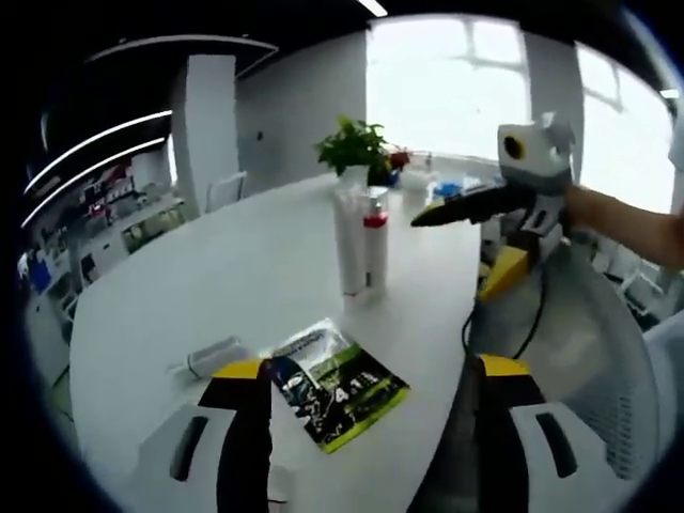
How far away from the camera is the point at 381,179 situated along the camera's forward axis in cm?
110.9

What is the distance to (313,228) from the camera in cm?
63.4

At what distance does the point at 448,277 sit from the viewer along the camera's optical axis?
404mm

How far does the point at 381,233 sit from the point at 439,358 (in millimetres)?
185

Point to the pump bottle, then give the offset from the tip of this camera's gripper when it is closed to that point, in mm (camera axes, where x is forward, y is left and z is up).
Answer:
[375,246], offset (194, -18, 75)

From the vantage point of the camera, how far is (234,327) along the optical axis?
0.982 feet

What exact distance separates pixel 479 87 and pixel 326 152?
1930 millimetres

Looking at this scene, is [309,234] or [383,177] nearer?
[309,234]

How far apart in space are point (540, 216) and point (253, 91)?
3.634m

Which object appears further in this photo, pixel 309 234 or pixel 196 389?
pixel 309 234

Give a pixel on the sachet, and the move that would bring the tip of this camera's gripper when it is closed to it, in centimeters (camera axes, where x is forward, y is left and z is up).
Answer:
(337, 391), offset (9.2, 2.7, -8.8)

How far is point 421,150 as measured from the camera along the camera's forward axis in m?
2.136

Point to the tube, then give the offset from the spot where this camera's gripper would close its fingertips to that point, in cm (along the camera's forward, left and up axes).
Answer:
[348, 242], offset (15.3, 1.7, 7.7)

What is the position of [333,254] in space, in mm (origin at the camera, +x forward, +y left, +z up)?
(492, 67, 20)

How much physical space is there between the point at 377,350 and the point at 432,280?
0.182 m

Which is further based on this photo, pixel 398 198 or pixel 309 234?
pixel 398 198

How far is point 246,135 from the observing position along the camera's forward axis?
2.629 metres

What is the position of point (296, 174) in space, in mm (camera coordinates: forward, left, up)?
(2767, 910, 1188)

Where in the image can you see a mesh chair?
(600, 342)

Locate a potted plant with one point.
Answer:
(358, 150)

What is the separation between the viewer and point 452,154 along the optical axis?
204.5 centimetres

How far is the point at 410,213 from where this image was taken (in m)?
0.739
